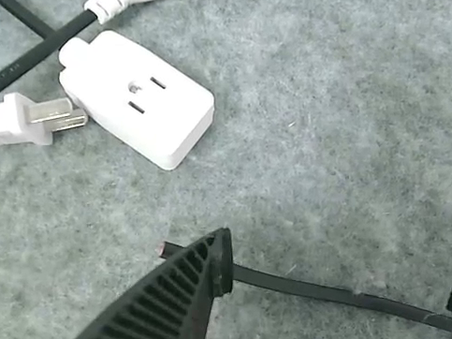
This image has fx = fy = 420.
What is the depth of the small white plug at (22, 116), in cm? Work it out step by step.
Real size ≈ 1.6 cm
Edges: (22, 95), (23, 141)
Apparent size = √((23 - 22)² + (141 - 95)²) = 46 px
Distance = focal length × real size / apparent size = 420 × 1.6 / 46 = 14.6 cm
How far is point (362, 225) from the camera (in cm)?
17.8
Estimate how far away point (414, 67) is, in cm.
20.0
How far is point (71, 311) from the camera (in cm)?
15.1
